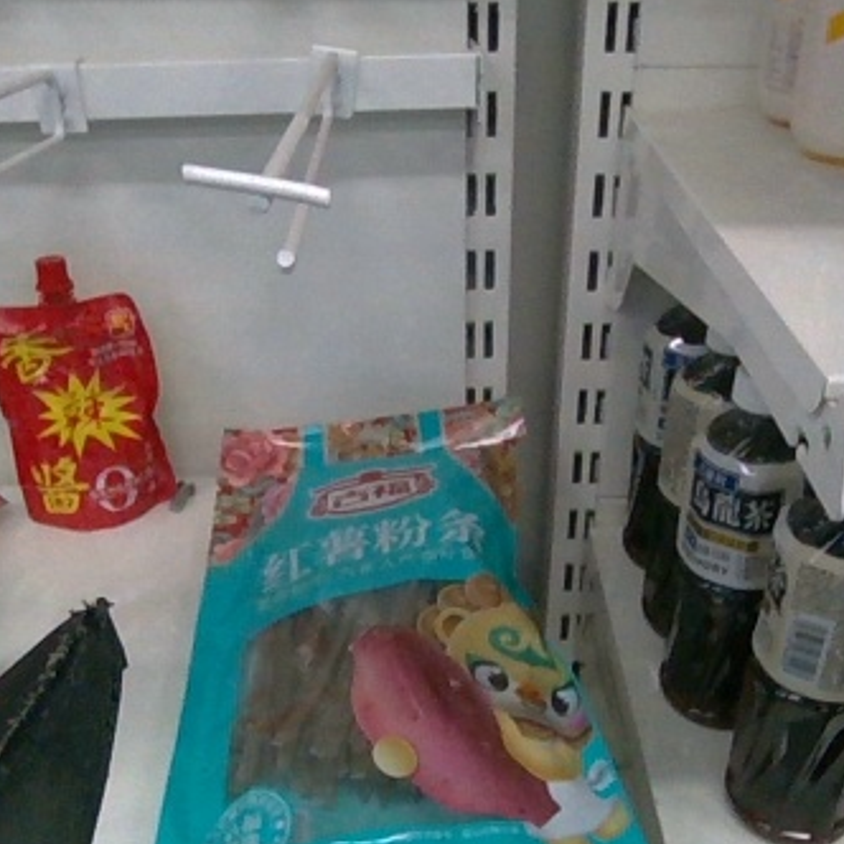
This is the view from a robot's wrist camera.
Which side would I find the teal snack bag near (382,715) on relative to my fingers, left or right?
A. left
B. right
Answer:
A
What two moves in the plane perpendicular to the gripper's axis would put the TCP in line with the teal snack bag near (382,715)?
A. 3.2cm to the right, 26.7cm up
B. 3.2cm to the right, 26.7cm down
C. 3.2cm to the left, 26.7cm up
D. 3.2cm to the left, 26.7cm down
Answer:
D
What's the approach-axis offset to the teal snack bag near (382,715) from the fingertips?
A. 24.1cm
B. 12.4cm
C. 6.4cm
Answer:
A
